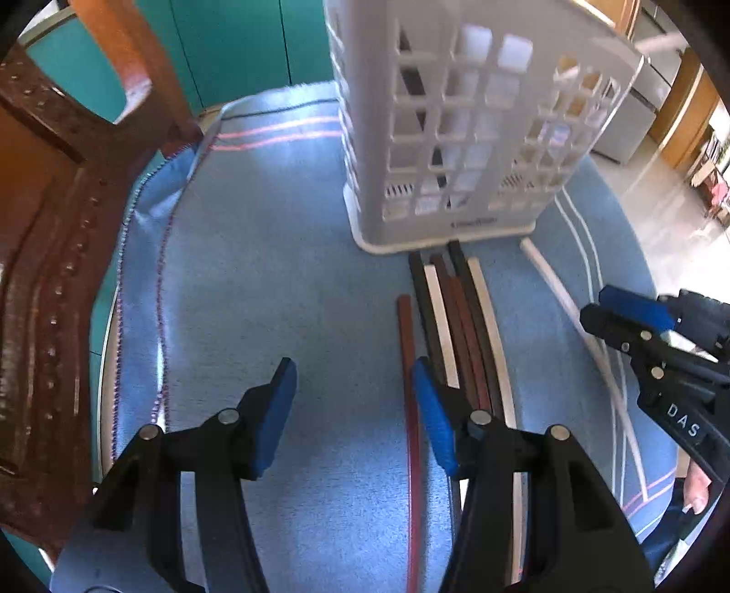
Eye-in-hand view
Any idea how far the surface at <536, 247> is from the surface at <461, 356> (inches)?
3.9 in
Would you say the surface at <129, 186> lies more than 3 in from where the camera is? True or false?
true
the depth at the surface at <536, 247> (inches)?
6.3 in
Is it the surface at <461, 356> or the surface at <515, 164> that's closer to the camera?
the surface at <515, 164>
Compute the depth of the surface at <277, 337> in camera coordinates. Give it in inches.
5.4 in
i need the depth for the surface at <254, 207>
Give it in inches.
6.6 in
